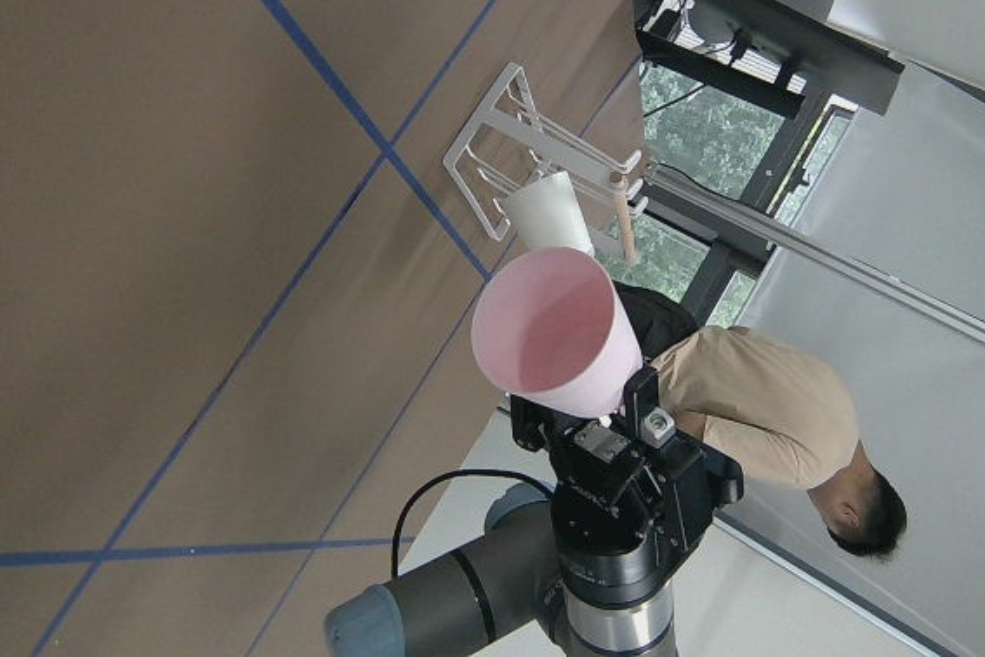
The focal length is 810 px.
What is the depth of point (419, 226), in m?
0.84
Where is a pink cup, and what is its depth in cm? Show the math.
Pixel: (553, 343)
Edge pixels: (483, 291), (637, 368)
Span in pixels = √((637 − 483)² + (368 − 291)²) = 172 px
Real span ≈ 9.6 cm
Depth = focal length × real span ÷ span in pixels = 810 × 9.6 ÷ 172 = 45.2 cm
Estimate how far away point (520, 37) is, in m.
0.84
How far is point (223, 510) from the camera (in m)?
0.76
